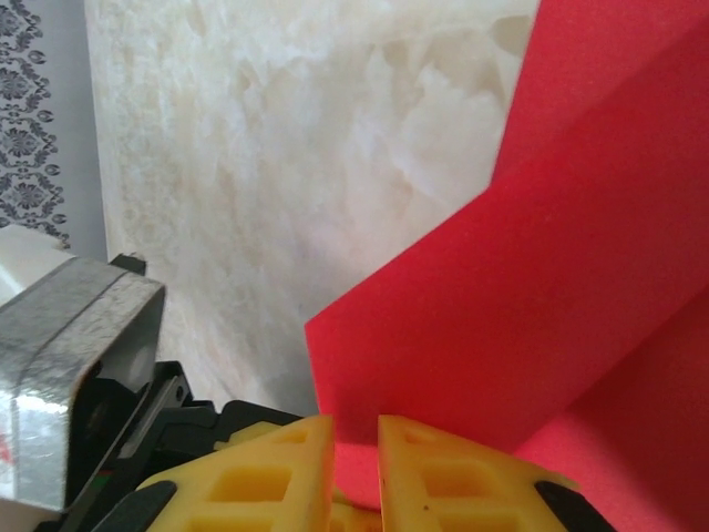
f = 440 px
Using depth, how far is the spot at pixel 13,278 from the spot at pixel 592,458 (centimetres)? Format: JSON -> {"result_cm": 13.0}
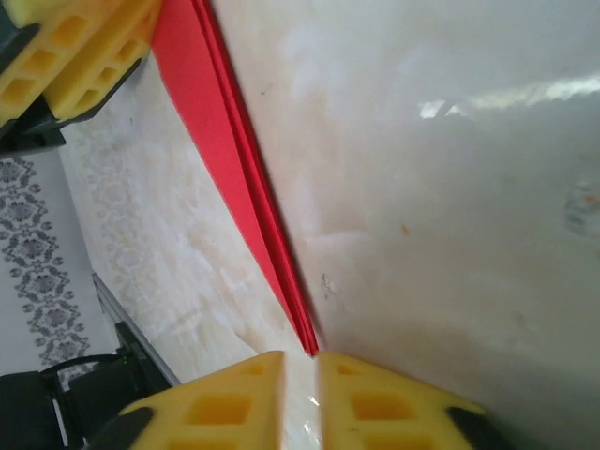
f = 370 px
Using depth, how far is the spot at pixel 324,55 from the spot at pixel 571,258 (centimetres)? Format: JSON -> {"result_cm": 5.4}
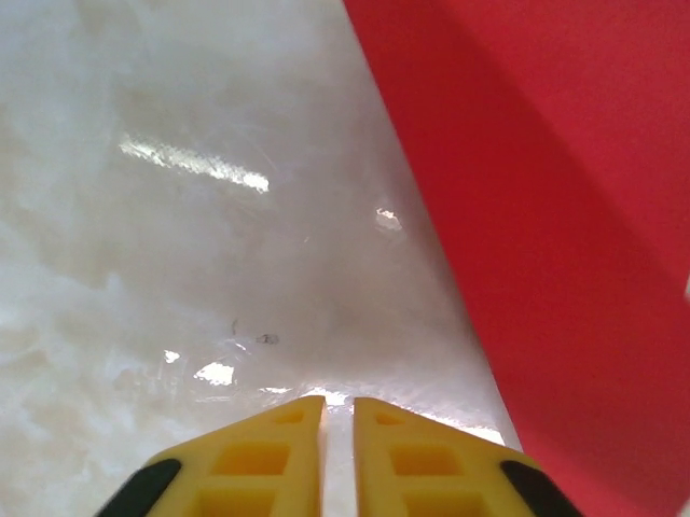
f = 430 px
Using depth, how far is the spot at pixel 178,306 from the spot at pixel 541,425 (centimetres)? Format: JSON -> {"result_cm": 11.1}
